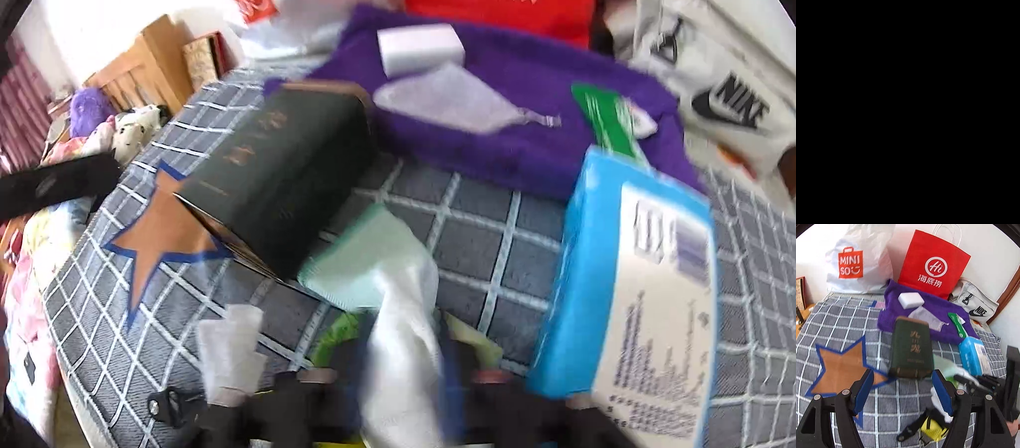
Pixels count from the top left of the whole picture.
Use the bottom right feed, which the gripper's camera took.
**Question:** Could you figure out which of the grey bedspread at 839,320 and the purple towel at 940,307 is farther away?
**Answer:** the purple towel

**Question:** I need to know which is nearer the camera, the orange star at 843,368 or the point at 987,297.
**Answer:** the orange star at 843,368

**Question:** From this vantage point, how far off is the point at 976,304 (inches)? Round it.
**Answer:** approx. 17 in

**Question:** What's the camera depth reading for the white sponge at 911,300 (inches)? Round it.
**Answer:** approx. 13 in

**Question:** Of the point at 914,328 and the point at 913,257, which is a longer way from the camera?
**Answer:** the point at 913,257

